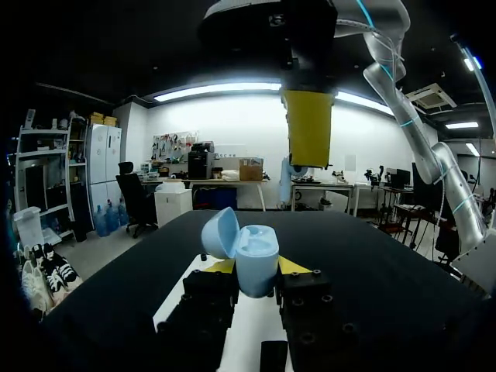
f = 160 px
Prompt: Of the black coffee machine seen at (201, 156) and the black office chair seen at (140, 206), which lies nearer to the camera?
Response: black office chair

